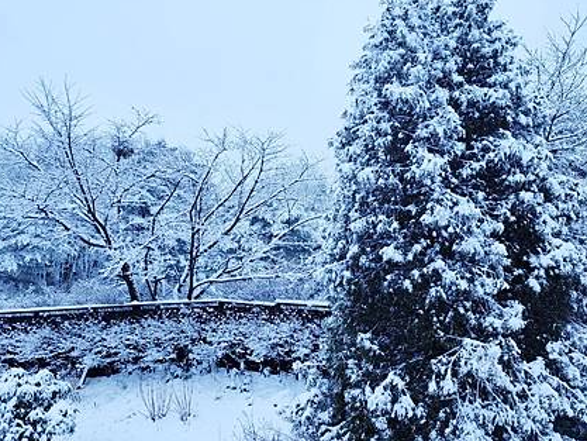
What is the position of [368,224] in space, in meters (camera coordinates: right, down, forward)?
(0.63, 0.03, 3.99)

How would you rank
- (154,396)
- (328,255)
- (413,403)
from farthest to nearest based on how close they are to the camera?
(154,396) > (328,255) > (413,403)

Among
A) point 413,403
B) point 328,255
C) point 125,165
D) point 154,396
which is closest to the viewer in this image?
point 413,403

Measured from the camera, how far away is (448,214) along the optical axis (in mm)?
3671

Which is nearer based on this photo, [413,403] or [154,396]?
[413,403]

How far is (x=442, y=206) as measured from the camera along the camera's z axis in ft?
12.2

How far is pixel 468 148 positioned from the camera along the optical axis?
4.10 meters

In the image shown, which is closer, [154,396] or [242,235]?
[154,396]

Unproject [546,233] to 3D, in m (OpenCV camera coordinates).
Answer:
(2.11, 0.11, 3.83)

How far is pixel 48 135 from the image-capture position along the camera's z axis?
11491 millimetres

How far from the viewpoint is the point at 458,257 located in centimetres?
377

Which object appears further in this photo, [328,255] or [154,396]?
[154,396]

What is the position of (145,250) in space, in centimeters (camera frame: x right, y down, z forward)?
(-330, 65, 1125)

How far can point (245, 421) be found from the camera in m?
7.15

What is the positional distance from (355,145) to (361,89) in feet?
1.76

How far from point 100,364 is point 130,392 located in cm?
85

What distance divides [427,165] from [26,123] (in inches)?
415

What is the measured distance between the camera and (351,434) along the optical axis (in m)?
3.90

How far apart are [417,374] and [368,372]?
0.39 metres

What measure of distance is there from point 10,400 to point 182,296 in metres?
7.49

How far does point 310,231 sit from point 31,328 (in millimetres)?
8664

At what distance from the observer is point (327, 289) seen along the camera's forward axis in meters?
4.51

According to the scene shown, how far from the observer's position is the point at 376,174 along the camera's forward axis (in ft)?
13.0
